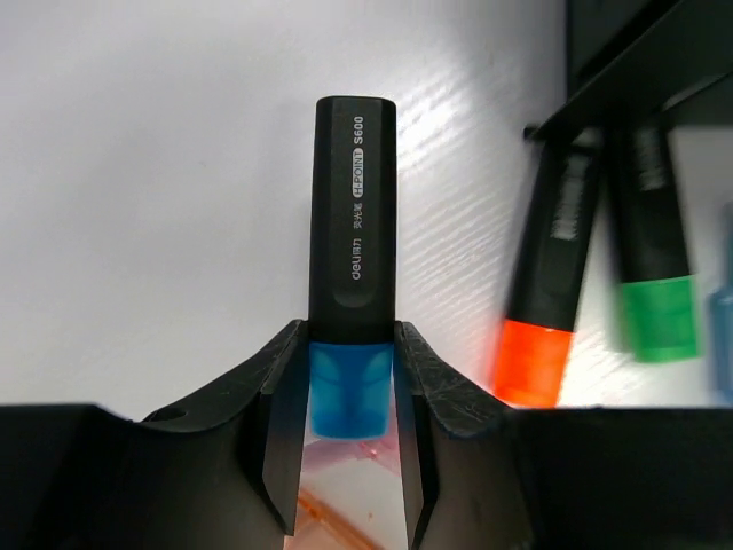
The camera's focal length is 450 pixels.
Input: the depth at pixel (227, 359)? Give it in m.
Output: I'd estimate 0.191m.
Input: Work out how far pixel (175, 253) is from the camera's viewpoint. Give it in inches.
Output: 7.5in.
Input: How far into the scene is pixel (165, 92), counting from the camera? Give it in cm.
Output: I'd say 18.7cm.
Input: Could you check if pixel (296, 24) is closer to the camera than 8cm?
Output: Nope
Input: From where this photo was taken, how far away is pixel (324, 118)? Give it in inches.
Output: That's 5.1in.
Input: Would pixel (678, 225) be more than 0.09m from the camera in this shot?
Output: Yep
